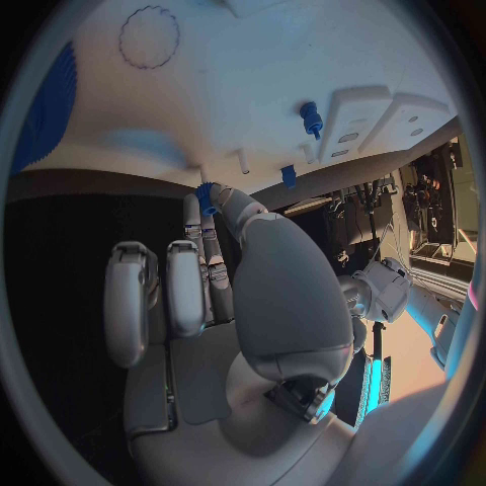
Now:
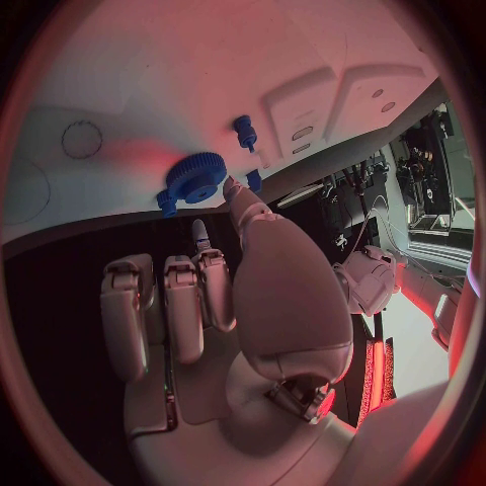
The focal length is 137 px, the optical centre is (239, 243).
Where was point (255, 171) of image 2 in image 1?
[291, 167]
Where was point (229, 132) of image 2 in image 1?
[295, 115]
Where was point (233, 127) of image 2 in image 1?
[299, 111]
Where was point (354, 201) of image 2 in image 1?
[362, 219]
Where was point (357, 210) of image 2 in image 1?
[365, 227]
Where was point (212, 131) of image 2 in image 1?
[281, 106]
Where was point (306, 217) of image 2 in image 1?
[310, 228]
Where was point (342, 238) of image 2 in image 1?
[344, 254]
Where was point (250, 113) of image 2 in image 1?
[317, 104]
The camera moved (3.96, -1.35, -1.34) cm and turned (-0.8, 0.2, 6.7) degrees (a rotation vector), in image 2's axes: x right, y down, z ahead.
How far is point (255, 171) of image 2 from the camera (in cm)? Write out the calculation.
Match in image 1: (291, 167)
Lens distortion: too large to triangulate
Estimated depth: about 19.0 cm
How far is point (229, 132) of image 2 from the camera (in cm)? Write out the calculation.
Match in image 1: (295, 115)
Lens distortion: too large to triangulate
Estimated depth: about 9.4 cm
